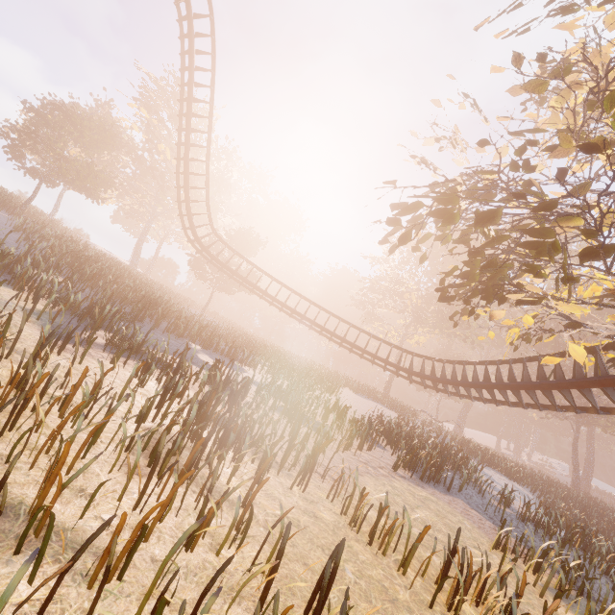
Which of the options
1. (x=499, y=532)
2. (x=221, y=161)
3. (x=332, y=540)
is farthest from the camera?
(x=221, y=161)

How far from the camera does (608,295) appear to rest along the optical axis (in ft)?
39.0

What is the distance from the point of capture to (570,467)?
6656cm

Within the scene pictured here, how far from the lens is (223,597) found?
3.78 metres

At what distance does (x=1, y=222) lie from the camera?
20266 mm

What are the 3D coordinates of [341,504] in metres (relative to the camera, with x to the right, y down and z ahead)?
(0.83, 4.81, 7.52)

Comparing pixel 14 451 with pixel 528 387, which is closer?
pixel 14 451

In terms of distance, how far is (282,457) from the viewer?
26.6 feet

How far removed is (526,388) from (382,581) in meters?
11.1

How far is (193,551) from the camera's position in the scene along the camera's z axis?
4.21m

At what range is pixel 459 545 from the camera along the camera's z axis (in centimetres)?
839

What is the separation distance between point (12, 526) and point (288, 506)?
443 centimetres

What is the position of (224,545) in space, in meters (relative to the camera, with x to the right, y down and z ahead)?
(-1.16, 3.33, 4.30)

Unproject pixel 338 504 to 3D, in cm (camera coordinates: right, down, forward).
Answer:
(76, 476, 745)

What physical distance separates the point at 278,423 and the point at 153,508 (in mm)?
7068

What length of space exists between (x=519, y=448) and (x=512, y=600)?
3236 inches

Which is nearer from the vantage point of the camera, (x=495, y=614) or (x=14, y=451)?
(x=14, y=451)

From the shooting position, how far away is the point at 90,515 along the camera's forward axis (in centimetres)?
400

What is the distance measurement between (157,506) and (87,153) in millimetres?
35047

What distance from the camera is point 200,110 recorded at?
43969 millimetres

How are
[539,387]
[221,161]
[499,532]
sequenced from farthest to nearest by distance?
[221,161], [539,387], [499,532]

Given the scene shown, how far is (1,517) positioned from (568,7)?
52.3 ft

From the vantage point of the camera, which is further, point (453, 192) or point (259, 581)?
point (453, 192)
